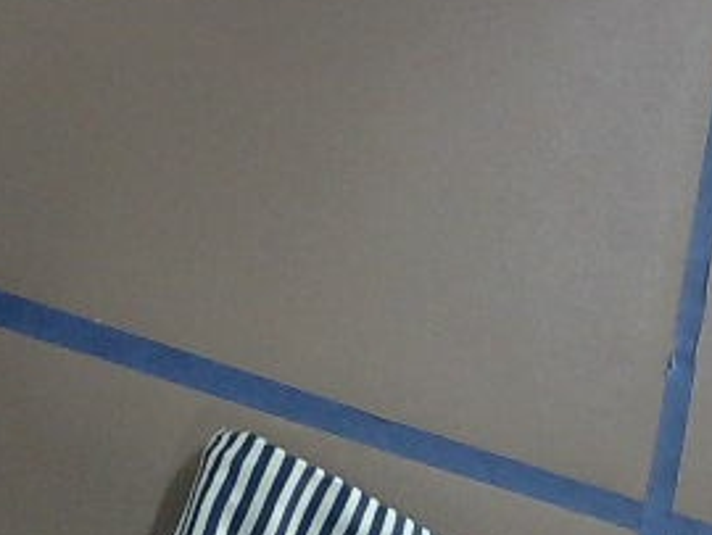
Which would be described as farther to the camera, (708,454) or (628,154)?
(628,154)

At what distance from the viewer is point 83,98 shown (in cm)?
37.7

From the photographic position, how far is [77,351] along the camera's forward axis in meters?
0.351

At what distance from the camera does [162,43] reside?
390 millimetres

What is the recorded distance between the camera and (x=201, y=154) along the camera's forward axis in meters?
0.380

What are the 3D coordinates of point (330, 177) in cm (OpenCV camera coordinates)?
(-0.7, -2.7, 38.7)

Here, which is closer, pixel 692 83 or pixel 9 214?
pixel 9 214

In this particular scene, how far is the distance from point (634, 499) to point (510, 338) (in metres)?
0.064

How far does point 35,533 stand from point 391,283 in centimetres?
12.6

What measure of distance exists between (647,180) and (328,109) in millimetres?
110

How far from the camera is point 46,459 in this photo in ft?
1.112

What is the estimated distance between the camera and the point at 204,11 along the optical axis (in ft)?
1.301

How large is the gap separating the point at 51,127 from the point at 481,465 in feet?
0.523

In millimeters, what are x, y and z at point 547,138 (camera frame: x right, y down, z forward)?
(64, -43, 410)

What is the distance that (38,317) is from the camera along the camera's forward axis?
0.352 metres

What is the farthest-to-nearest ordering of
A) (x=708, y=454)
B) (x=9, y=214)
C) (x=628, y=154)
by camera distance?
(x=628, y=154) > (x=708, y=454) > (x=9, y=214)

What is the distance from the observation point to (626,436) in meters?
0.380

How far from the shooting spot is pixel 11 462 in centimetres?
33.7

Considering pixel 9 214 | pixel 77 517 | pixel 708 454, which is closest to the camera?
pixel 77 517

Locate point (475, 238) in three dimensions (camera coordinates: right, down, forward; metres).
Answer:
(0.038, -0.009, 0.391)

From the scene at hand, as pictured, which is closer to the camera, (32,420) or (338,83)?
(32,420)

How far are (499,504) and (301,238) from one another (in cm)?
10.0

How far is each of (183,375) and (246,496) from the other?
0.040 metres
